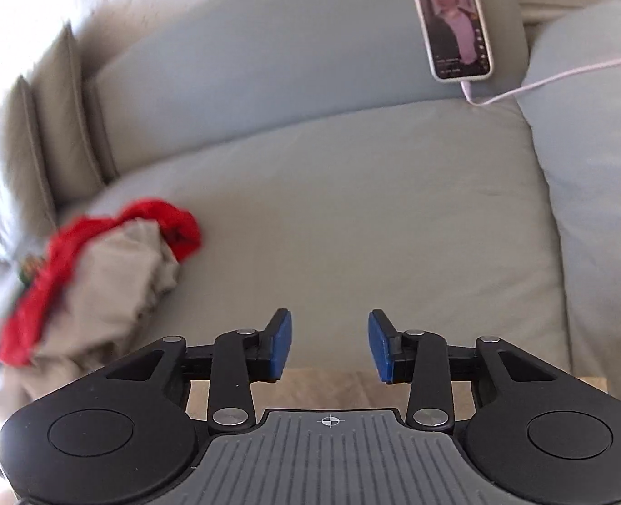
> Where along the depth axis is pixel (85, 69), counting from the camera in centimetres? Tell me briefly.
Depth: 70.2 cm.
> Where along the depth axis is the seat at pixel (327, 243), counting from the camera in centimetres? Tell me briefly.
Depth: 29.6 cm.
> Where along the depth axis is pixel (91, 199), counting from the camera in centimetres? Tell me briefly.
Depth: 70.1 cm.
